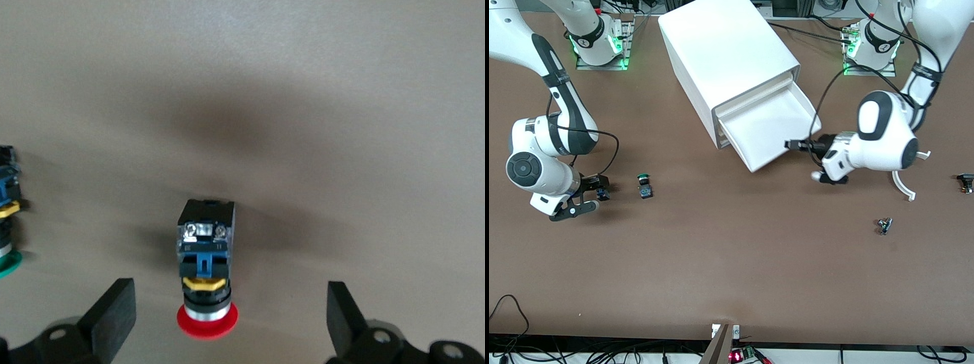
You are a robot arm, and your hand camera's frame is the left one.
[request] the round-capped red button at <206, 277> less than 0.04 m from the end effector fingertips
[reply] Yes.
